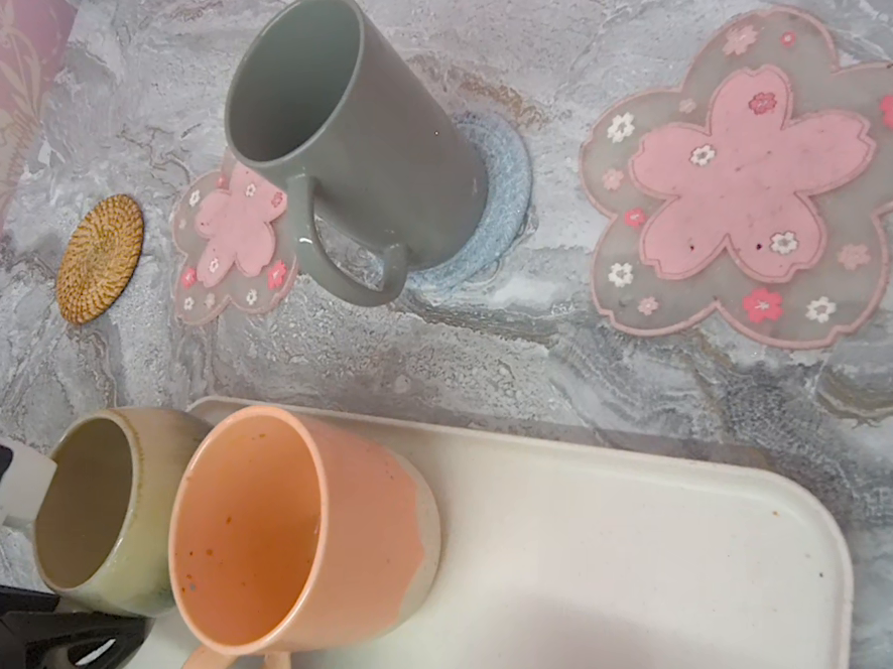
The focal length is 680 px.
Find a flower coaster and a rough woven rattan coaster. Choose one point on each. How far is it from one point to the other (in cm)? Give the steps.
Flower coaster: at (747, 170), depth ≈ 30.0 cm
Rough woven rattan coaster: at (109, 238), depth ≈ 56.5 cm
Gap in the image plane ≈ 41.4 cm
Depth gap = 56.5 - 30.0 = 26.5 cm
Total distance = √(gap in the image plane² + depth gap²) = √(41.4² + 26.5²) = 49.2 cm
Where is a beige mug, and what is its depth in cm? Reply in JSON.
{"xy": [149, 456], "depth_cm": 32.4}
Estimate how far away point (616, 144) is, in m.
0.339
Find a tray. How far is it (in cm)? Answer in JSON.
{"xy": [639, 582], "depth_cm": 27.6}
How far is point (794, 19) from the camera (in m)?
0.308
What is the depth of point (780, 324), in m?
0.276
